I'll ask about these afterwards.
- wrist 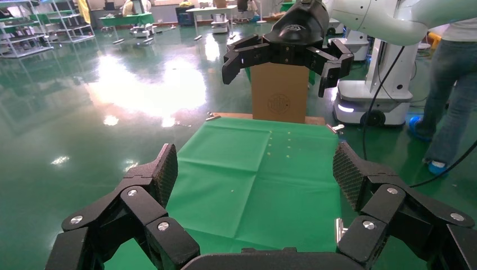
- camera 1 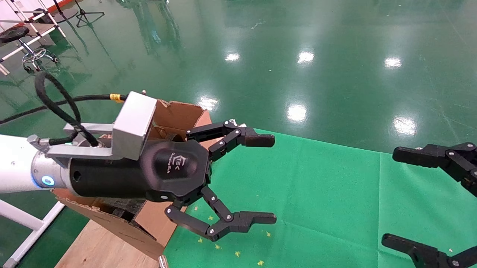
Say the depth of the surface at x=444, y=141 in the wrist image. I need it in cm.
146
